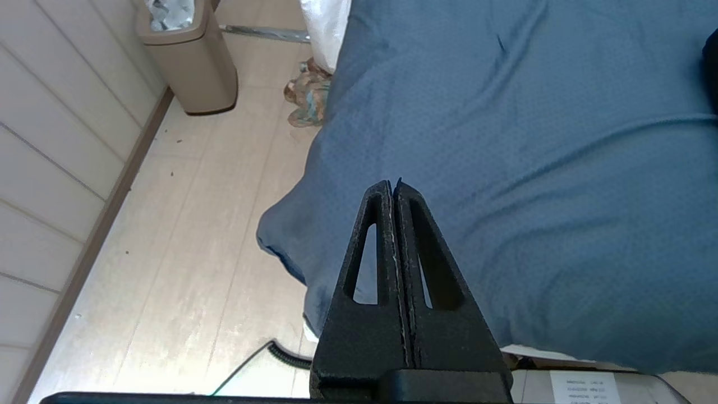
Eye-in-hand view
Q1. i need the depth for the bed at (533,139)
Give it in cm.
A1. 38.7 centimeters.

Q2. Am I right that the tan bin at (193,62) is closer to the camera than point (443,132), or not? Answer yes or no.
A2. No.

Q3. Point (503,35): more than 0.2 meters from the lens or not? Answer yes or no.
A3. Yes.

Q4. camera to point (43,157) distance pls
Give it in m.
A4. 0.964 meters.

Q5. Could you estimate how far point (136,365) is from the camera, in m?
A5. 1.003 meters.

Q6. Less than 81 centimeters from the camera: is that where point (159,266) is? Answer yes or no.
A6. No.

